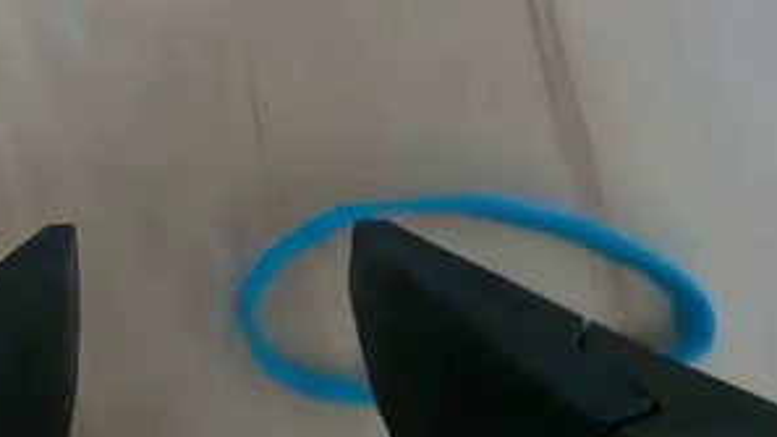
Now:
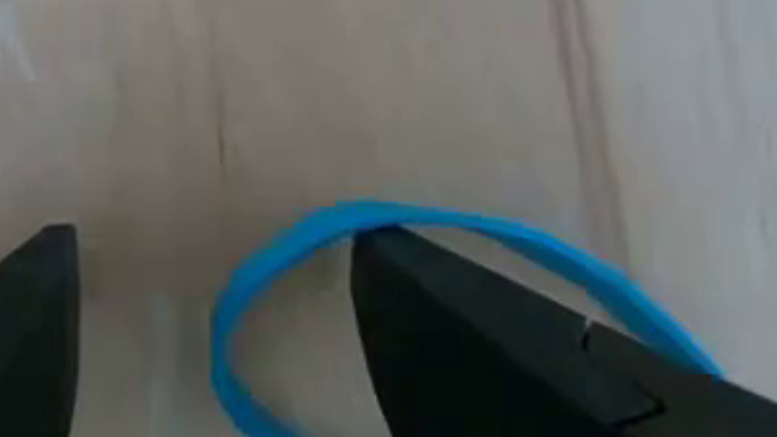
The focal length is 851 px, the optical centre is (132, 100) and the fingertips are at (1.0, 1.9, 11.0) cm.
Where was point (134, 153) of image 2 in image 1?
[183, 120]
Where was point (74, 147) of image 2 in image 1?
[133, 118]
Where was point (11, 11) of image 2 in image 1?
[75, 13]
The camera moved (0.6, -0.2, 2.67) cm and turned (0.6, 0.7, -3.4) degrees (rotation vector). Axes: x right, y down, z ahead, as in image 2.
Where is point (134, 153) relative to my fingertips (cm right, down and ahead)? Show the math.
Same point in image 1: (183, 120)
Lens distortion: small
Without the rotation = (183, 120) rotated by (-0.6, -0.7, 3.4) degrees = (171, 132)
Disparity in x = 171 − 134 = 37 px
Pixels from centre = 171 − 132 = 39 px
Depth = (focal length × move right − pixels from centre × move ahead) ÷ disparity = (851 × 0.6 − 39 × 2.67) ÷ 37 = (510.6 − 104.13) ÷ 37 = 406.47 ÷ 37 = 11.0 cm
Right of the camera = (x − centre x) × depth ÷ focal length = (134 − 132) × 11.0 ÷ 851 = 0.0 cm
Down from the camera = (y − centre y) × depth ÷ focal length = (153 − 100) × 11.0 ÷ 851 = 0.7 cm
From the fingertips = (right, down, depth) − fingertips = (0.0, 0.7, 11.0) − (1.0, 1.9, 11.0) = (-1.0, -1.2, 0.0) cm
Between the fingers? maybe
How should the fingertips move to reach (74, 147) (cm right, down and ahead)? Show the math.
Same point in image 1: (133, 118)
Lens distortion: small
Without the rotation = (133, 118) rotated by (-0.6, -0.7, 3.4) degrees = (121, 127)
Disparity in x = 121 − 74 = 47 px
Pixels from centre = 121 − 132 = -11 px
Depth = (focal length × move right − pixels from centre × move ahead) ÷ disparity = (851 × 0.6 − (-11) × 2.67) ÷ 47 = (510.6 − (-29.37)) ÷ 47 = 539.97 ÷ 47 = 11.5 cm
Right of the camera = (x − centre x) × depth ÷ focal length = (74 − 132) × 11.5 ÷ 851 = -0.8 cm
Down from the camera = (y − centre y) × depth ÷ focal length = (147 − 100) × 11.5 ÷ 851 = 0.6 cm
From the fingertips = (right, down, depth) − fingertips = (-0.8, 0.6, 11.5) − (1.0, 1.9, 11.0) = (-1.8, -1.3, 0.5) cm
Between the fingers? maybe
